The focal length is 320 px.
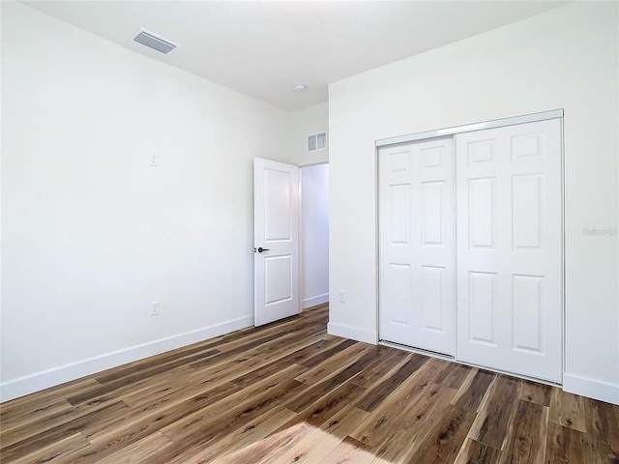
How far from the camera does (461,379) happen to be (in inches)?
103

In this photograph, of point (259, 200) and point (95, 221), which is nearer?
point (95, 221)

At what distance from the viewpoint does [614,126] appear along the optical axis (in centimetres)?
226

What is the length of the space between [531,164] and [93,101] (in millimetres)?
3754

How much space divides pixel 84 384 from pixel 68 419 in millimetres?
511

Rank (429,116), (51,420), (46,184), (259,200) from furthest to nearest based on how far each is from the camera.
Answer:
(259,200) > (429,116) > (46,184) > (51,420)

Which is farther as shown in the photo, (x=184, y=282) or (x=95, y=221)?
(x=184, y=282)

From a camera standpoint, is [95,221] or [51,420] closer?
[51,420]

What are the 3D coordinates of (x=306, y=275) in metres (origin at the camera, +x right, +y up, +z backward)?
(-0.05, -0.69, -4.97)

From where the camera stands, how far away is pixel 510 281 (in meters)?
2.69

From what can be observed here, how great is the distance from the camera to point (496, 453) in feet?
5.76

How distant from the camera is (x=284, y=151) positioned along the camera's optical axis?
469 cm

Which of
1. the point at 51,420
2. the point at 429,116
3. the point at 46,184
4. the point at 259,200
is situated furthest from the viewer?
the point at 259,200

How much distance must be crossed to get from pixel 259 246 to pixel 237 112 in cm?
172

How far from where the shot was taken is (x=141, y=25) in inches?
105

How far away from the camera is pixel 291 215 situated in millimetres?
4570

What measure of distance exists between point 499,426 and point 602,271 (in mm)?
1346

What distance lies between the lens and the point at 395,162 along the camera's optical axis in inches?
133

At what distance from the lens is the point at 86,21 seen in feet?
8.60

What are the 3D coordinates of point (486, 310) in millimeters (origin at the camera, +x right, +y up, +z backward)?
(1557, -691, -2799)

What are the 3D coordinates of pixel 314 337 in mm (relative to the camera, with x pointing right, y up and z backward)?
(61, -1211, -3648)

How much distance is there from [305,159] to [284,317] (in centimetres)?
226

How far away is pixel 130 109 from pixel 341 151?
2192 mm
